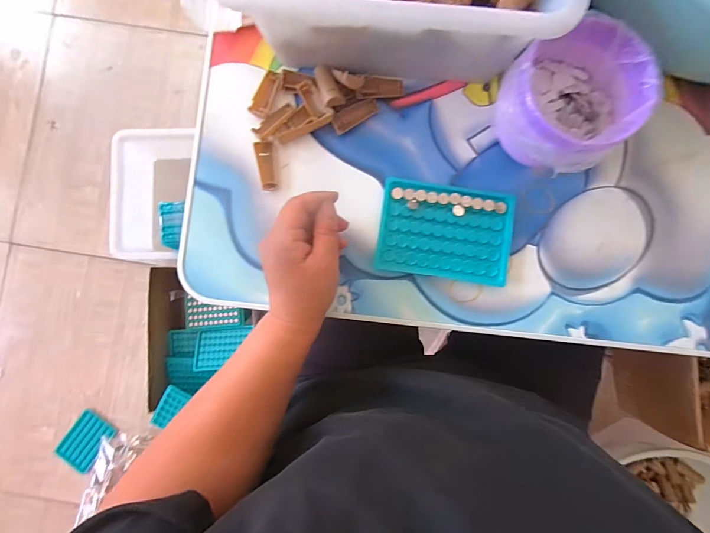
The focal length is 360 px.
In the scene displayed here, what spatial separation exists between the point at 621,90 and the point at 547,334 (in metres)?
0.23

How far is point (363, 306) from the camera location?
1.202 ft

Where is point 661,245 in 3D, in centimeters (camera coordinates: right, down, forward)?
(31.1, -2.1, 36.4)

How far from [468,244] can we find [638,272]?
0.569 feet

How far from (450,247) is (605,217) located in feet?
0.54

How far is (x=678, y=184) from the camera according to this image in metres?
0.36

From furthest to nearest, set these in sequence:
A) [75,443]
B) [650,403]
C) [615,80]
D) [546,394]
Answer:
[75,443], [650,403], [546,394], [615,80]

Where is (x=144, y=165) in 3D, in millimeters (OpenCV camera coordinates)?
(-508, -243, 865)

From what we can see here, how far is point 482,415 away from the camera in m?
0.28

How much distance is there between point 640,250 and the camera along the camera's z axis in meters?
0.36

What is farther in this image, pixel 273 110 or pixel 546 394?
pixel 546 394

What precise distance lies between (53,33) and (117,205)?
55.9 centimetres

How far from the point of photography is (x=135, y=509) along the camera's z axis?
0.23m

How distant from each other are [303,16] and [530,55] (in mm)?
191

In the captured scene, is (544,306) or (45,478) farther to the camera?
(45,478)

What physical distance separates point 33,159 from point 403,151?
103.4 cm

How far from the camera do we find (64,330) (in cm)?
89.4

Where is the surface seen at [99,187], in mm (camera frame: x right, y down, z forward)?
(-649, -200, 910)

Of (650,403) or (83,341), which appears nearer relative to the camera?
(650,403)

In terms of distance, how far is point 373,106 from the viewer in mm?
373

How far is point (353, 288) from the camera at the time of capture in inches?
14.38

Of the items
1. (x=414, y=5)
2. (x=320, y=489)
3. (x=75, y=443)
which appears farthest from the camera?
(x=75, y=443)

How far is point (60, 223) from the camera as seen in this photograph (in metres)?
0.91
